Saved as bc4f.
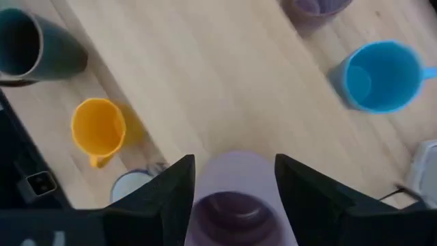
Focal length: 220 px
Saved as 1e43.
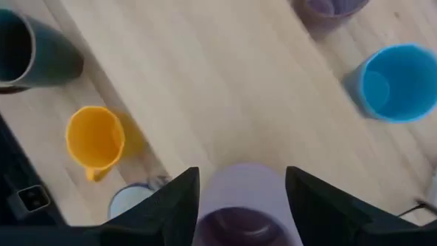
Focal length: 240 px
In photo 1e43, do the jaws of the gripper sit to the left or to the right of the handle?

right

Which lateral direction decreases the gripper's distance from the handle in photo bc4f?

left

